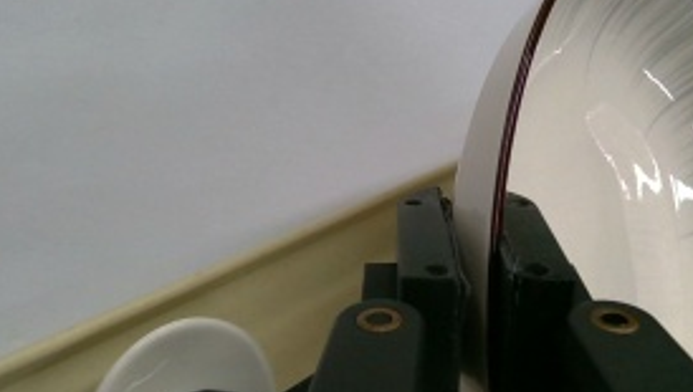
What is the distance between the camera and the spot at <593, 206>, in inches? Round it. It's roughly 7 in from the lens.
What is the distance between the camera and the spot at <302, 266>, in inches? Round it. It's roughly 7 in from the lens.
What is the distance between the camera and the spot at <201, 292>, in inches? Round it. It's roughly 6 in from the lens.
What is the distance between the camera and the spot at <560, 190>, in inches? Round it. It's roughly 6 in from the lens.
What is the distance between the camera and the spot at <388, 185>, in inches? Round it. It's roughly 8 in from the lens.
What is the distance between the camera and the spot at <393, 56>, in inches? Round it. It's roughly 9 in from the lens.
